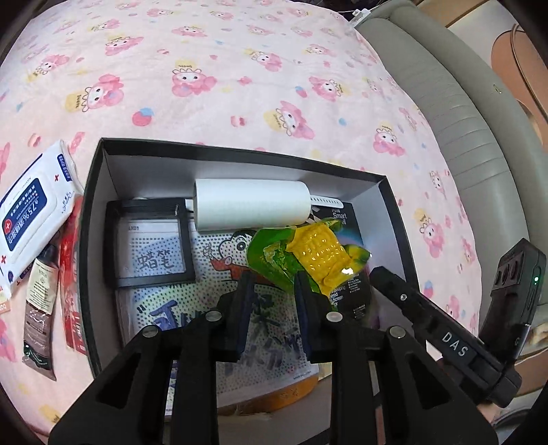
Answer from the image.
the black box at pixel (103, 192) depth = 11.2 centimeters.
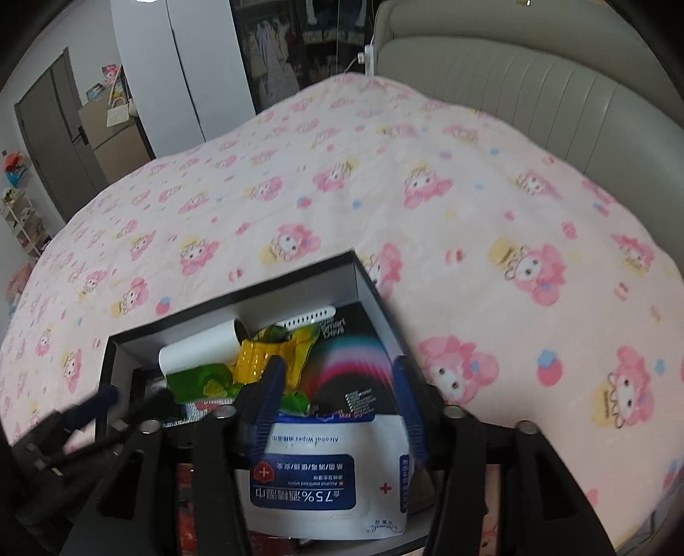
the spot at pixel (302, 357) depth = 21.4 centimeters.
